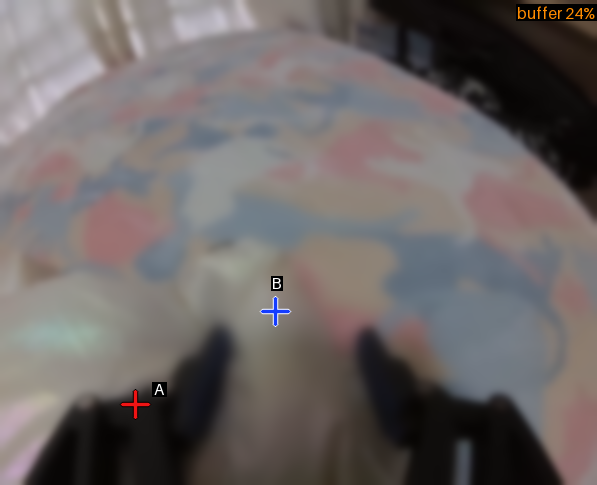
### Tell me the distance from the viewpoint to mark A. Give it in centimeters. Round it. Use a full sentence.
Mark A is at a depth of 6 centimetres.

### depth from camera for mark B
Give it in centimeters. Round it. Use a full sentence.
In camera coordinates, mark B has a depth of 12 centimetres.

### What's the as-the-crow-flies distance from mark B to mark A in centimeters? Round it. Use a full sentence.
Between mark B and mark A, the distance is 7 centimetres.

